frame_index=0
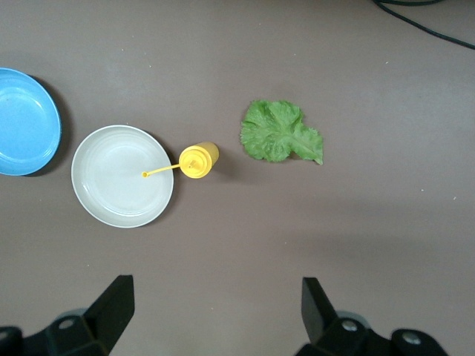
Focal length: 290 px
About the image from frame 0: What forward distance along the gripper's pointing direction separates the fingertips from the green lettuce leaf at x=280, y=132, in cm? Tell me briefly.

Estimated 37.8 cm.

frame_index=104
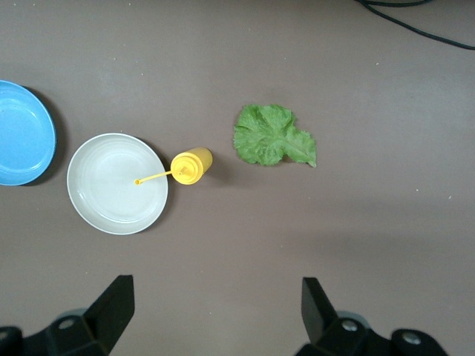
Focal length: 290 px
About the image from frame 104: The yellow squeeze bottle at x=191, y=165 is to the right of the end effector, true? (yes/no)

No

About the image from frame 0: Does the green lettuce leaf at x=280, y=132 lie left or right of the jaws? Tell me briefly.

Looks like right.

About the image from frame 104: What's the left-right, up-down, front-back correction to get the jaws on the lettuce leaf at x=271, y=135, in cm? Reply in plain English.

7.3 cm right, 9.7 cm up and 38.0 cm forward to reach the lettuce leaf at x=271, y=135.

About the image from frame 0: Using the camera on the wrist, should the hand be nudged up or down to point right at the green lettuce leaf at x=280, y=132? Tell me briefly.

Should be up.

